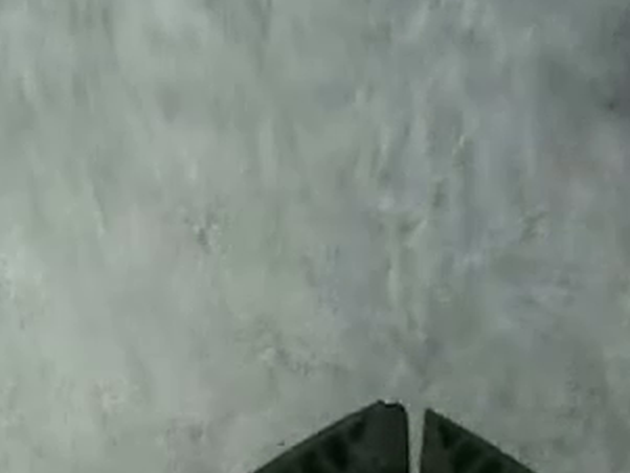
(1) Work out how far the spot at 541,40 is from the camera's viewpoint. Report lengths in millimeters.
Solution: 216 millimeters or so.
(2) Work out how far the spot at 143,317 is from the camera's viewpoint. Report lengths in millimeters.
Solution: 243 millimeters or so.
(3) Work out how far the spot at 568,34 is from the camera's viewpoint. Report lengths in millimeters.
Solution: 215 millimeters or so.
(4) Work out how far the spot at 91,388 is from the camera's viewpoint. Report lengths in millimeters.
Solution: 249 millimeters or so.
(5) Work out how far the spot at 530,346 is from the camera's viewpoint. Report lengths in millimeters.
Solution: 231 millimeters or so.
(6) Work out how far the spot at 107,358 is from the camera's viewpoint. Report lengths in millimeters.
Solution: 246 millimeters or so.
